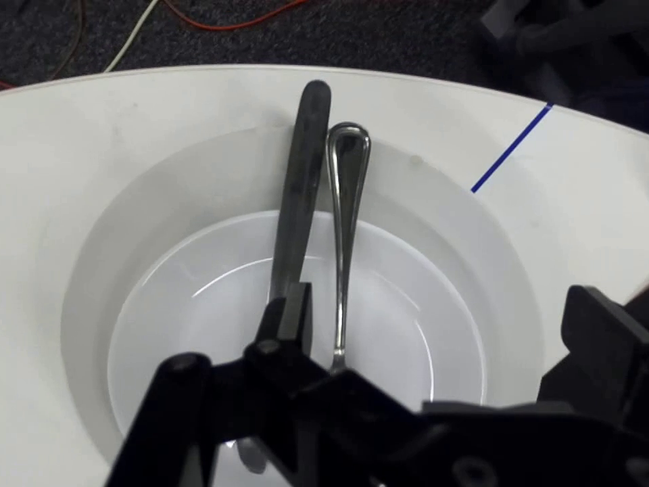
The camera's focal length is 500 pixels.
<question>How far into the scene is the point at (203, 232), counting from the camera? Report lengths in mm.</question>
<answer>236 mm</answer>
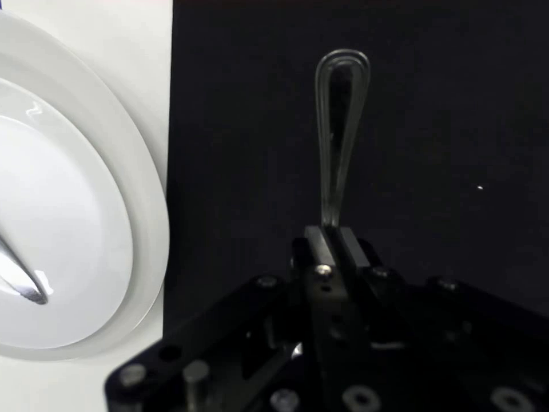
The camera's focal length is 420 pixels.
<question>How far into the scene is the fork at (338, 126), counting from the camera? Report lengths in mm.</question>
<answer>174 mm</answer>
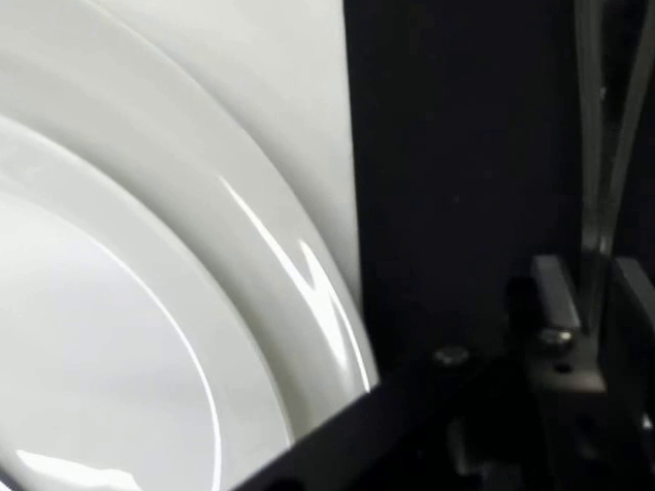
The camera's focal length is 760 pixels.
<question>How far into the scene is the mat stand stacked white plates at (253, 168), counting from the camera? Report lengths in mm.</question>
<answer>171 mm</answer>
